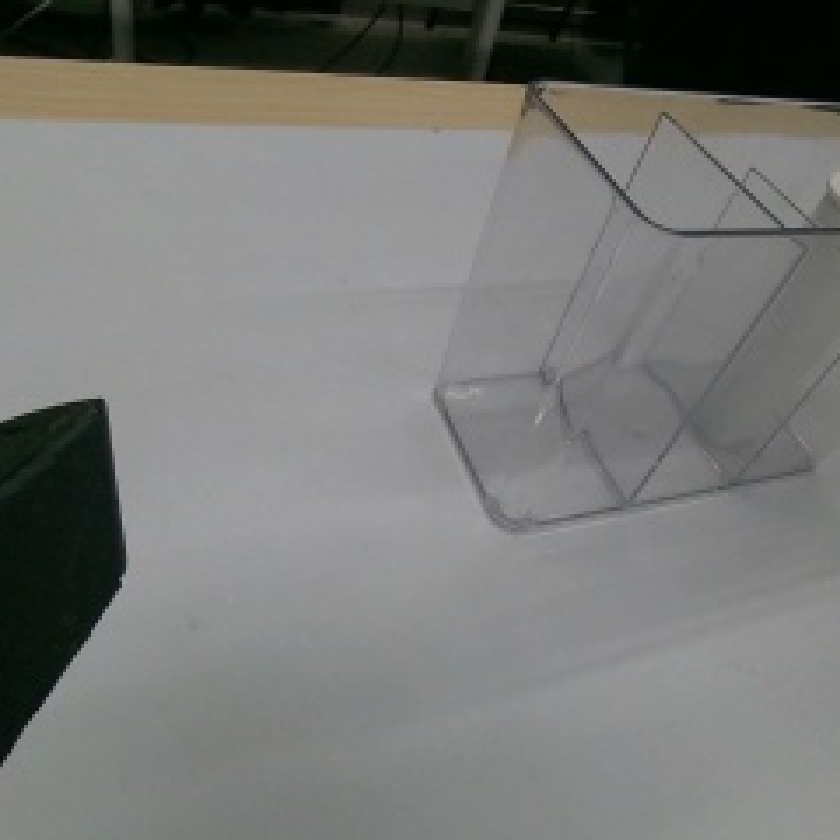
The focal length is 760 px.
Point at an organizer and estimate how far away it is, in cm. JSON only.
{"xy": [673, 351], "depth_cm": 17.3}
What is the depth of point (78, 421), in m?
0.080
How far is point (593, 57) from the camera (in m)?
2.142
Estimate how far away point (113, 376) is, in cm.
22.1
